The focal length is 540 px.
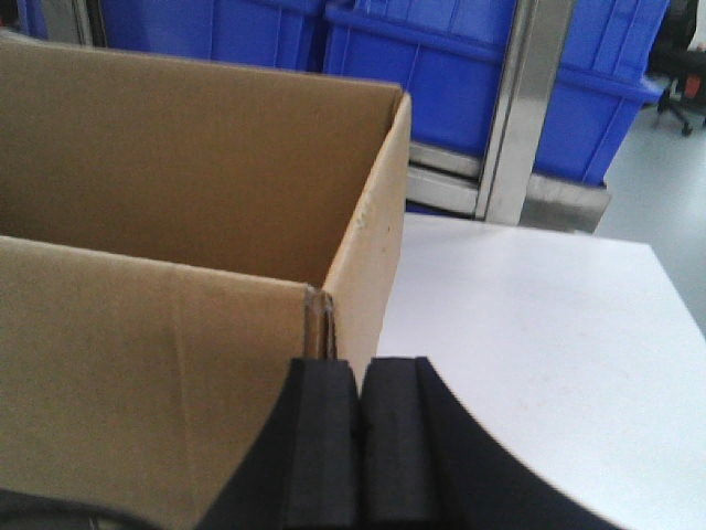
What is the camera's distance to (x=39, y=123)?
0.456 m

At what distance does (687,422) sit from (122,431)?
1.585 ft

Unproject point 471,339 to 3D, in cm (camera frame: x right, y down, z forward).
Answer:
(12.3, 9.6, 56.6)

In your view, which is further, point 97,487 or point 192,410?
point 97,487

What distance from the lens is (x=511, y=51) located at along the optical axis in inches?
27.09

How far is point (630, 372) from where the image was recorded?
540mm

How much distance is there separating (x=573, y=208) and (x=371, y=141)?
0.517 metres

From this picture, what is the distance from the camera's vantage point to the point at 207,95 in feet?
1.369

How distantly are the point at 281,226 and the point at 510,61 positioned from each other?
40.5 centimetres

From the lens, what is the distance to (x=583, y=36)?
0.716m

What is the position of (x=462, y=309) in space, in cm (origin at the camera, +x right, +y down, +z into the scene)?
(12.3, 7.0, 60.8)

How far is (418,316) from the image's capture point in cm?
59.3

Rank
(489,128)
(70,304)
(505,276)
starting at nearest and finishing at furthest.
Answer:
1. (70,304)
2. (505,276)
3. (489,128)

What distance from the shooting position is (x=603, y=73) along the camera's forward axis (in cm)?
74.0

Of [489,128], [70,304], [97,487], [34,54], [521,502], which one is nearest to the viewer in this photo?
[521,502]

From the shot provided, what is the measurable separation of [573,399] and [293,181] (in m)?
0.322

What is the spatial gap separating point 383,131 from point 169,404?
0.270 metres

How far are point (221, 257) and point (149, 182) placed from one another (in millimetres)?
90

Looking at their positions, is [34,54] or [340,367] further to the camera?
[34,54]

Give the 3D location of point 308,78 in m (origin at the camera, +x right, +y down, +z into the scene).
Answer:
(-0.032, -0.123, 0.402)

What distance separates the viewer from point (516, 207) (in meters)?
0.777

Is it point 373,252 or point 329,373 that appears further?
point 373,252

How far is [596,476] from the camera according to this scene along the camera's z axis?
0.434m
